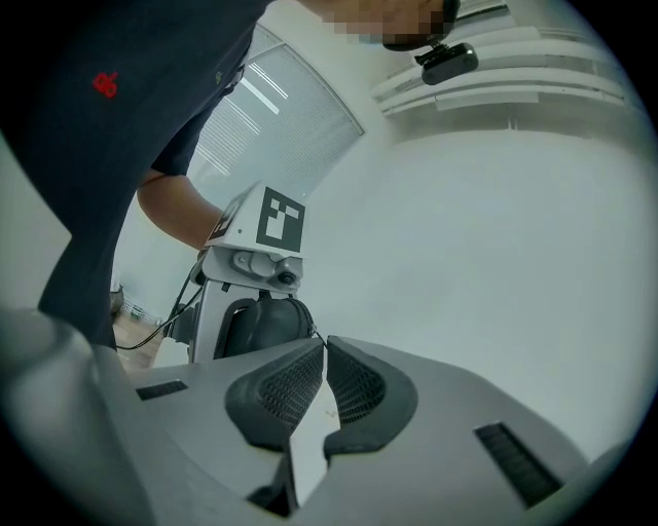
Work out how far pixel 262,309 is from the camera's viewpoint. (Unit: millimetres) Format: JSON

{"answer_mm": 116}

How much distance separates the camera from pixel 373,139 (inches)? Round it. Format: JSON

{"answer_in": 50}

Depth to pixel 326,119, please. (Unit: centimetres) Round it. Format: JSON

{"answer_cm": 104}

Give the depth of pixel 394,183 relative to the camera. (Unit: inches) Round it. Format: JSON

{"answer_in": 39}

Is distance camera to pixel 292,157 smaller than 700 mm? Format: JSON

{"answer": false}

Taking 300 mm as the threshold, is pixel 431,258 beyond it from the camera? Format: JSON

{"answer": true}

